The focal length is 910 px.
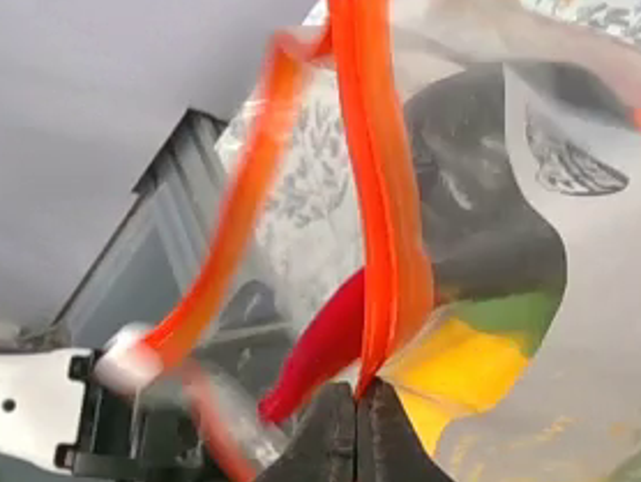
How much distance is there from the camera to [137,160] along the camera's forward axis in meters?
0.79

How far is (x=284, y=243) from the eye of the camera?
25.01 inches

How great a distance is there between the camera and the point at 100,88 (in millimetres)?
729

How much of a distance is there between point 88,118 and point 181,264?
139 millimetres

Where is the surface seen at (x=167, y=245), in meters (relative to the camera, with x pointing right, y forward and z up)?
(-0.125, 0.754, -0.004)

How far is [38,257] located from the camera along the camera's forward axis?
82.6 centimetres

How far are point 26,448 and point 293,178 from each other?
0.884 ft

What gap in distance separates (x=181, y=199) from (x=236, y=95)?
0.321ft

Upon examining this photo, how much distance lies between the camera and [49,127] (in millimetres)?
740

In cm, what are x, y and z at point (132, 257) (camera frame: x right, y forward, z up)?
(-16.3, 79.9, -1.5)

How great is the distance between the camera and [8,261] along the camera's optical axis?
0.82 m

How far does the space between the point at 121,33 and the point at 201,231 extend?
0.16 meters

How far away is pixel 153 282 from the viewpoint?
0.76 meters

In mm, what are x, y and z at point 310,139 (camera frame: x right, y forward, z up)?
(-7, 648, 71)

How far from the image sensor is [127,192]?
81.1 cm

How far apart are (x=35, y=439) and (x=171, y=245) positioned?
0.30 meters

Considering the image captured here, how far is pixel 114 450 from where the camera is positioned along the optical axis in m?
0.47
